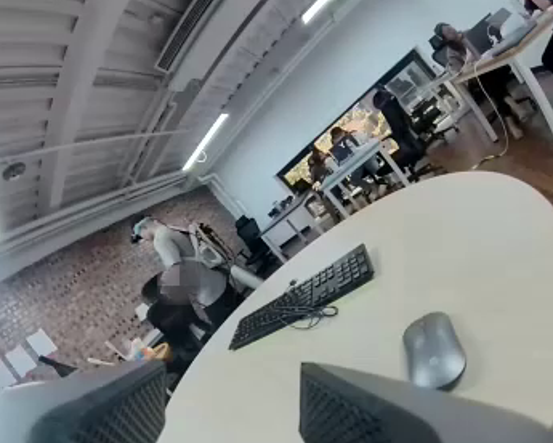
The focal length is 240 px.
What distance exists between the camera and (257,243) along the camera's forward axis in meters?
4.584

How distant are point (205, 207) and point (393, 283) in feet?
16.059

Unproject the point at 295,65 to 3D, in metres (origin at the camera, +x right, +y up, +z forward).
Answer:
(0.384, 2.535, 3.666)

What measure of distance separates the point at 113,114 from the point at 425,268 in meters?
3.081

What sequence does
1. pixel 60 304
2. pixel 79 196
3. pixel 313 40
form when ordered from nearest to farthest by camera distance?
pixel 60 304
pixel 79 196
pixel 313 40

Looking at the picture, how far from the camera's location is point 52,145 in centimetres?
161.4

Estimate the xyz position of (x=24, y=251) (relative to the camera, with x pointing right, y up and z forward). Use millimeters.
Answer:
(-2849, -282, 1847)

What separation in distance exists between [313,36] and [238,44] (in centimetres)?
146.2

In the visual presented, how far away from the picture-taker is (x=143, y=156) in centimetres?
308.1

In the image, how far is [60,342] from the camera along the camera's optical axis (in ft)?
5.726

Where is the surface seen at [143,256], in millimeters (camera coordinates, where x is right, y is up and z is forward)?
(-1995, -504, 3256)

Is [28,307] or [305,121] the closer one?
[28,307]

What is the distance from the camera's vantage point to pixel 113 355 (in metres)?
2.127

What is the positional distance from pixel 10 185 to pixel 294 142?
449.4 cm

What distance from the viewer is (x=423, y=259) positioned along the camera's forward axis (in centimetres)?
40.1

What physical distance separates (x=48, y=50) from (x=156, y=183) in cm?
267.1

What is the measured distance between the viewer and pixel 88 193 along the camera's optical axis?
2790 mm

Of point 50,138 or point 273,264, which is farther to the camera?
point 273,264

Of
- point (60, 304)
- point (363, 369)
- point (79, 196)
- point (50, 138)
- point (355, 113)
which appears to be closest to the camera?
point (363, 369)

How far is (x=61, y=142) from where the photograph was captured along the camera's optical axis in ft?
5.162

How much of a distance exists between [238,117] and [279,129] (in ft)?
2.925

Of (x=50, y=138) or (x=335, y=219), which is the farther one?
(x=335, y=219)

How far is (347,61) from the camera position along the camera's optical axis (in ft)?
12.881
